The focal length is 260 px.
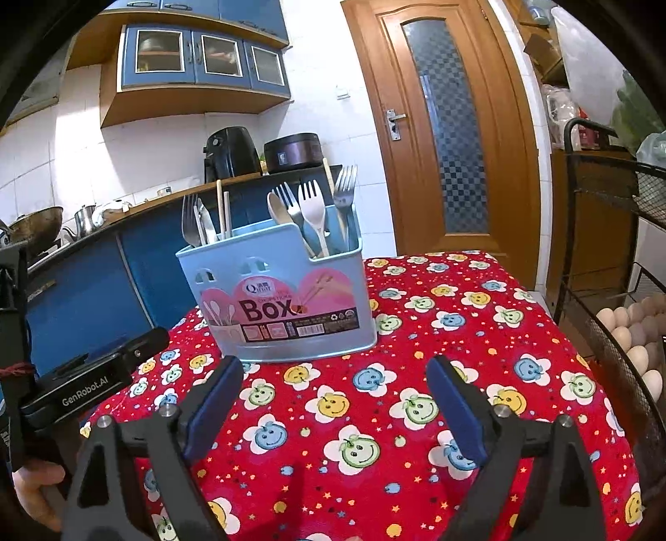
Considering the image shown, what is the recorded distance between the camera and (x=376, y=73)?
3.318ft

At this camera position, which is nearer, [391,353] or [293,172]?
[391,353]

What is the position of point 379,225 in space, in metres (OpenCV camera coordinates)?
(0.279, -0.385, 1.495)

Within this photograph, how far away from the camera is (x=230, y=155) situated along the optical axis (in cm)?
93.9

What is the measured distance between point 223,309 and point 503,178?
54.84 inches

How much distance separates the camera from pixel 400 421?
0.562ft

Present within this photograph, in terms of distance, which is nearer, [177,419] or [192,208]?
[177,419]

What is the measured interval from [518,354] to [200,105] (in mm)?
1558

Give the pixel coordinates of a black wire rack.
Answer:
(603, 233)

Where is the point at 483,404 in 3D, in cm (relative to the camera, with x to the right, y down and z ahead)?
(5.2, 4.0, 7.1)

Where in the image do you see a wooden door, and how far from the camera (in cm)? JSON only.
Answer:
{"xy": [445, 137], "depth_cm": 106.6}

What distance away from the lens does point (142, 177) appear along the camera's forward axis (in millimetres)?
858

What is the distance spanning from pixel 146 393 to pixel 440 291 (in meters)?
0.420

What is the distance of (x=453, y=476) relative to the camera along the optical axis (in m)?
0.117

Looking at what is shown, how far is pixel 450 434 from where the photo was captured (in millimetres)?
147

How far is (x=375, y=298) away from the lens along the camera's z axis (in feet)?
1.161

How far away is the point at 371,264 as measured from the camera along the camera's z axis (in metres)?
0.482

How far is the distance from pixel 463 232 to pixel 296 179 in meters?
0.929

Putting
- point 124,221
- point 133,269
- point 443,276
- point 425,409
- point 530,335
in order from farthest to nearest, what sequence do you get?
point 133,269 → point 124,221 → point 443,276 → point 530,335 → point 425,409
